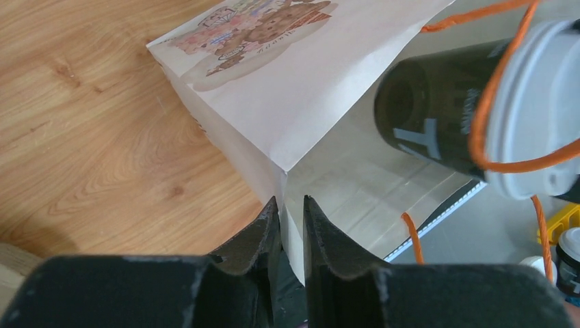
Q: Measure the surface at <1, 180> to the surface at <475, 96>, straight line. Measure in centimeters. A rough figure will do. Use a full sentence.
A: The estimated distance from the surface at <475, 96> to the surface at <1, 180> is 43 cm.
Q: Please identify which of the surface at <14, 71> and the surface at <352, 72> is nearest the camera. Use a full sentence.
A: Between the surface at <352, 72> and the surface at <14, 71>, the nearer to the camera turns out to be the surface at <352, 72>.
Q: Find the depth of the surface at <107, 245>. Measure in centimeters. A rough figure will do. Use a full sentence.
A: In this image, the depth of the surface at <107, 245> is roughly 35 cm.
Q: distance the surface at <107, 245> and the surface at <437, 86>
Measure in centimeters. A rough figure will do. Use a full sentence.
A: As the crow flies, the surface at <107, 245> to the surface at <437, 86> is 38 cm.
